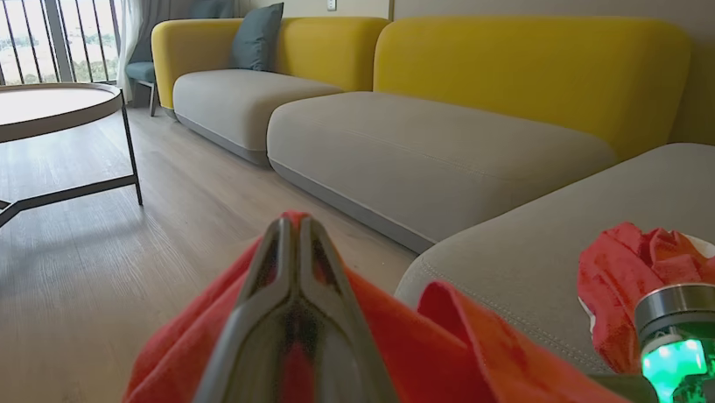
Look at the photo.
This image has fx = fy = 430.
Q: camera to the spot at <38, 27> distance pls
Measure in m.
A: Approximately 2.72 m.
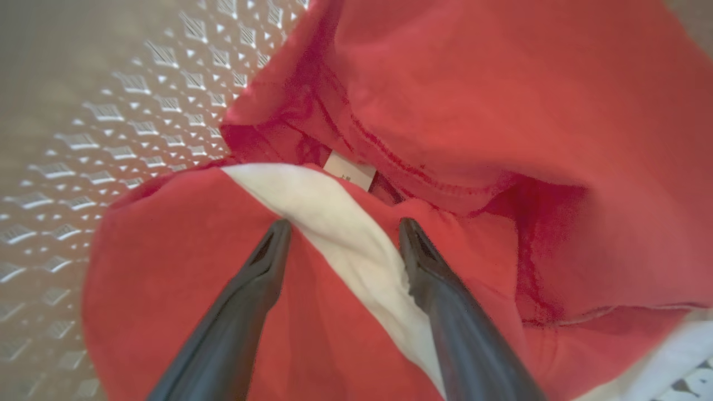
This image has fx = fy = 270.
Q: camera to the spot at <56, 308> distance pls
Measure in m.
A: Approximately 0.09 m.
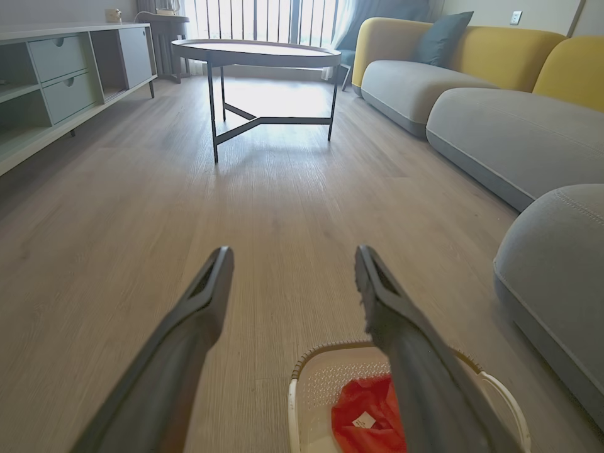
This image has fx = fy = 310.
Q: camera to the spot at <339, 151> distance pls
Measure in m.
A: Approximately 1.63 m.
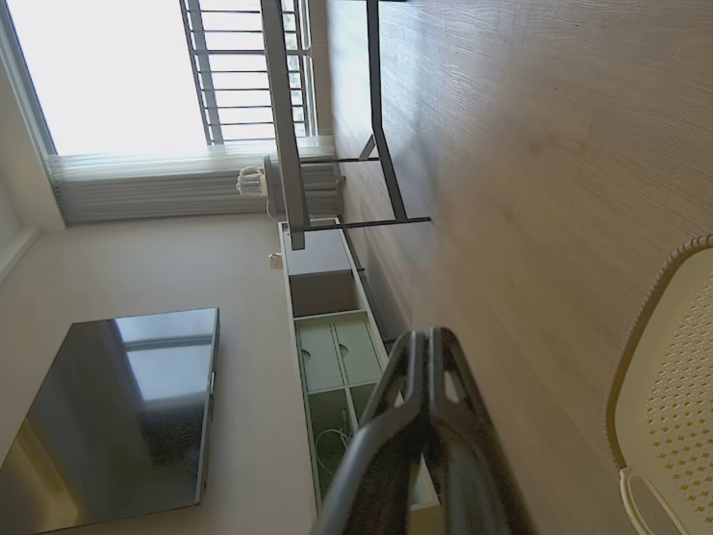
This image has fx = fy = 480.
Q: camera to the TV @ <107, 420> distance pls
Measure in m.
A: Approximately 2.03 m.
